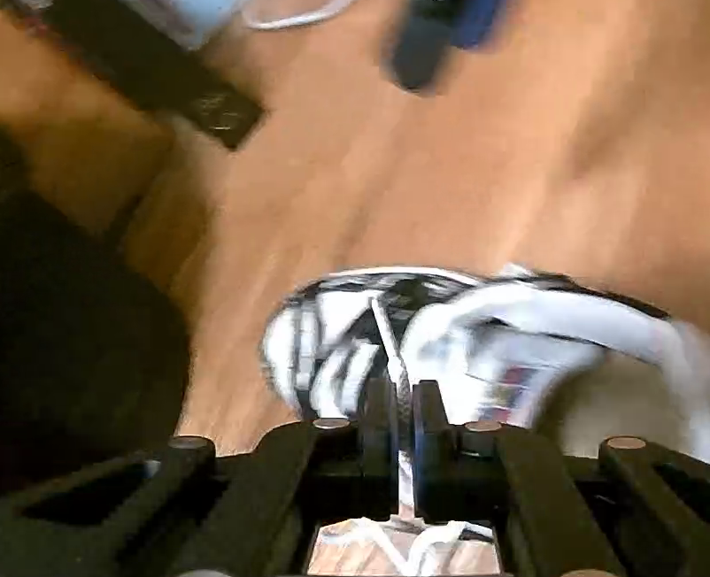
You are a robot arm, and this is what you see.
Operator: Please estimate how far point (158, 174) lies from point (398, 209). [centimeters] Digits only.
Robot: 33.8
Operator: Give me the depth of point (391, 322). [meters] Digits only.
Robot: 0.303
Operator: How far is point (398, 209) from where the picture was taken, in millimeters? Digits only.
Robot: 423
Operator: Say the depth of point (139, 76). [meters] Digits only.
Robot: 0.493
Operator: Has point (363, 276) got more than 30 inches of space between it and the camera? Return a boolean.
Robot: false
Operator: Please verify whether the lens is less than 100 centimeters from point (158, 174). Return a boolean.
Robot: true
